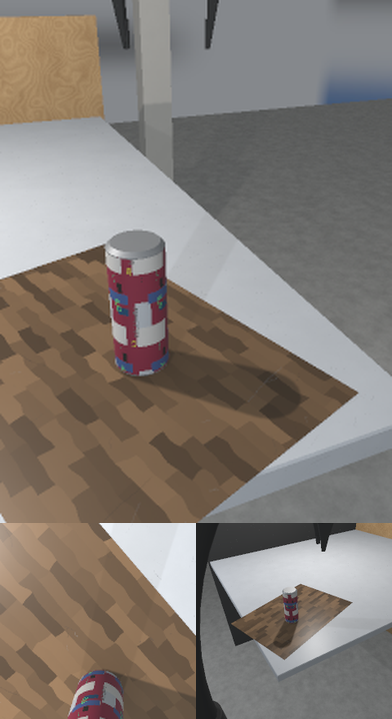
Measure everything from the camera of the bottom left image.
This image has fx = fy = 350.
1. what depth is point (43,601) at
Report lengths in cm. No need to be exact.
Roughly 39 cm
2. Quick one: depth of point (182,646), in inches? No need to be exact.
Roughly 15 in
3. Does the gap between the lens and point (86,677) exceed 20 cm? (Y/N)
Y
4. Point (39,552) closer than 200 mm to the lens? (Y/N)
N
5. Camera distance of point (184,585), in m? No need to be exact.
Roughly 0.38 m
